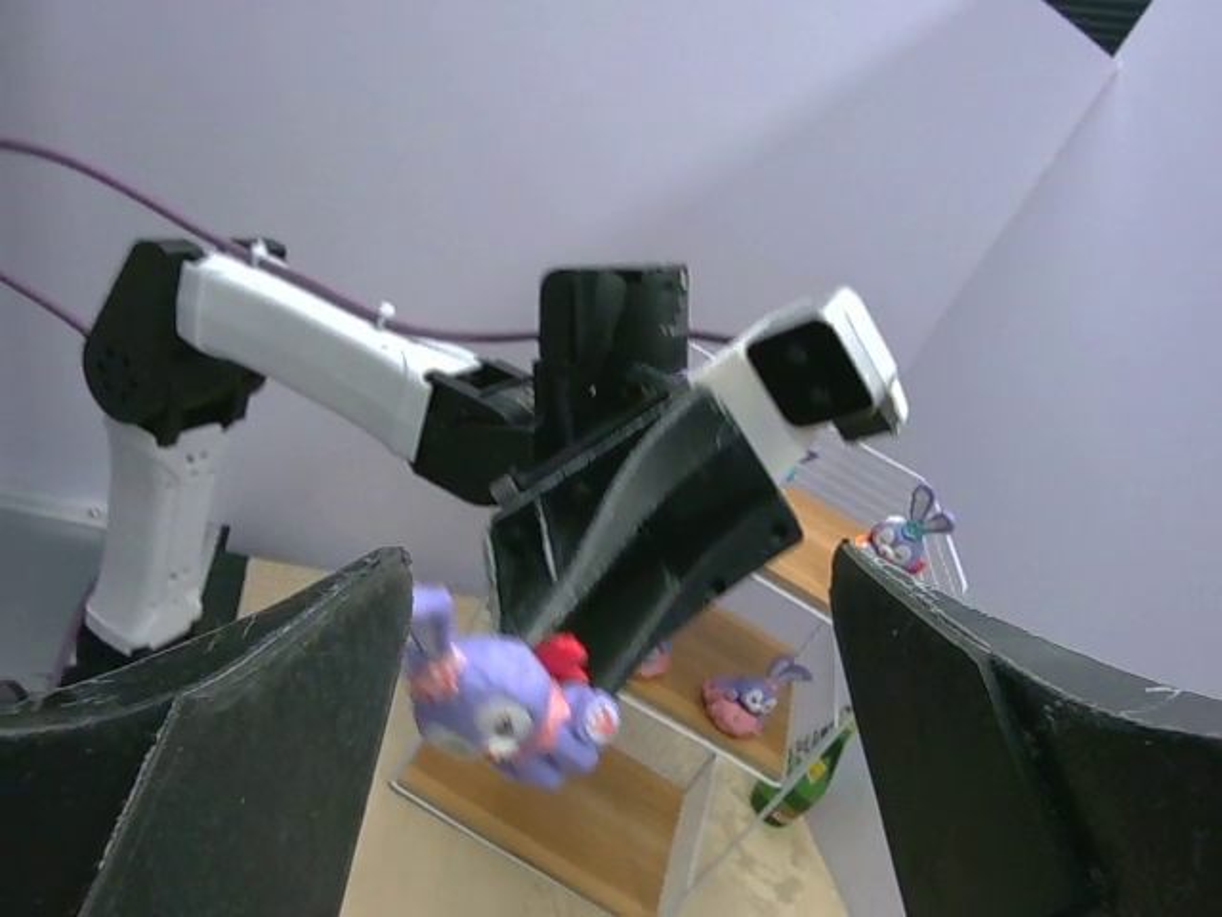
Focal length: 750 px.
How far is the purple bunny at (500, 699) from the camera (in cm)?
18.4
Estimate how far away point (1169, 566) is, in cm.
67.3
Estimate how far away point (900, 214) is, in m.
0.876
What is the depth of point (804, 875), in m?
0.884
